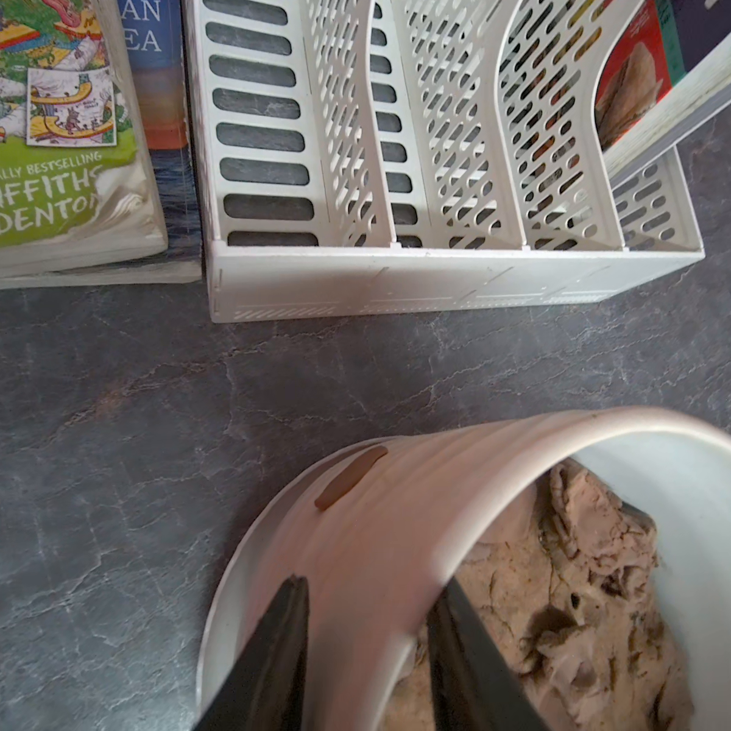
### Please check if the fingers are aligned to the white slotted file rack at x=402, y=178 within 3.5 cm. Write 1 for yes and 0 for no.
0

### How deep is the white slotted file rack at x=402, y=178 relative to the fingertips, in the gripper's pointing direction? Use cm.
About 27.6 cm

